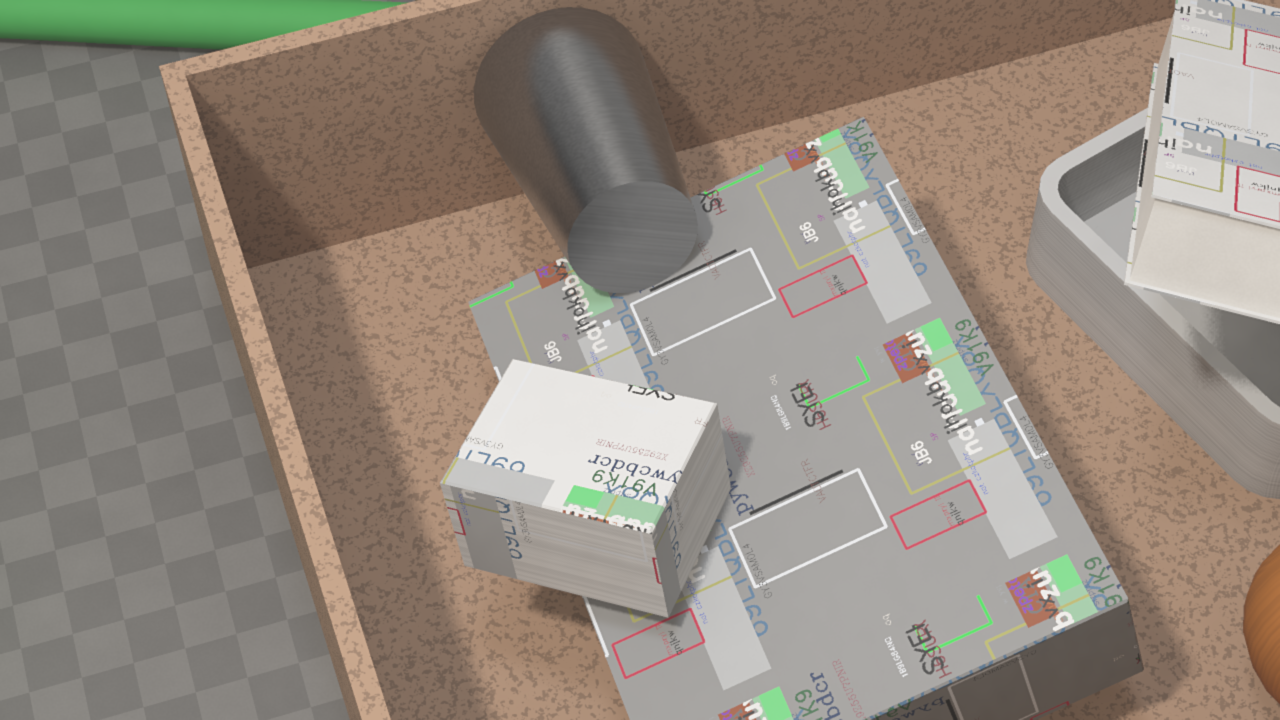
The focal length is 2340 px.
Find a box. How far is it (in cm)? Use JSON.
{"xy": [588, 486], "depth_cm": 75.7}
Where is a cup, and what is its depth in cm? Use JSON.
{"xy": [589, 146], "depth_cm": 84.5}
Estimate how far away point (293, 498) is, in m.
0.755
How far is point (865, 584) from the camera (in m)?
0.776
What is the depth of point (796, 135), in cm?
100.2
